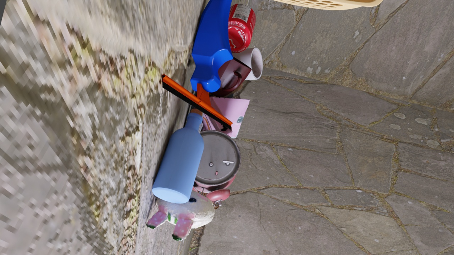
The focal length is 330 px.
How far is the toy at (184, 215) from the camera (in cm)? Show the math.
Edges: (156, 198), (208, 223)
Physical size ≈ 7.9 cm
Size in pixels = √((208 − 156)² + (223 − 198)²) = 58 px
Depth = focal length × physical size ÷ size in pixels = 330 × 7.9 ÷ 58 = 44.9 cm
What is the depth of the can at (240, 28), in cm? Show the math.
Edges: (243, 4), (235, 52)
Physical size ≈ 11.4 cm
Size in pixels = √((243 − 235)² + (52 − 4)²) = 49 px
Depth = focal length × physical size ÷ size in pixels = 330 × 11.4 ÷ 49 = 76.8 cm
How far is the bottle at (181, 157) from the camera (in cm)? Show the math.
Edges: (197, 113), (167, 201)
Physical size ≈ 12.5 cm
Size in pixels = √((197 − 167)² + (201 − 113)²) = 93 px
Depth = focal length × physical size ÷ size in pixels = 330 × 12.5 ÷ 93 = 44.4 cm
